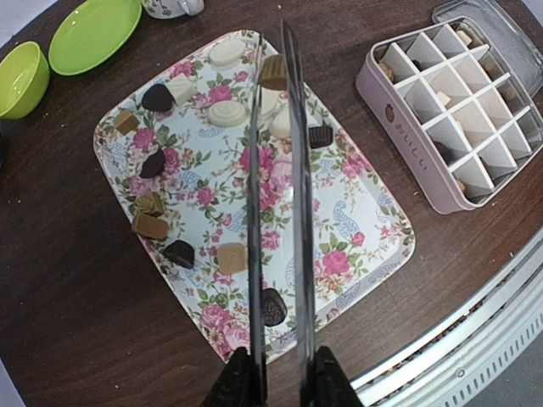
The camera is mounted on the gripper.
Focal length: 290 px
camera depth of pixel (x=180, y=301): 0.238m
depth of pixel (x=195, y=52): 0.268m
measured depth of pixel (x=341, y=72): 0.286m
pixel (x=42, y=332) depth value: 0.248m
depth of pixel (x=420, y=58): 0.267m
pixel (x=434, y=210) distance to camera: 0.270m
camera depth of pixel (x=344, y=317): 0.259m
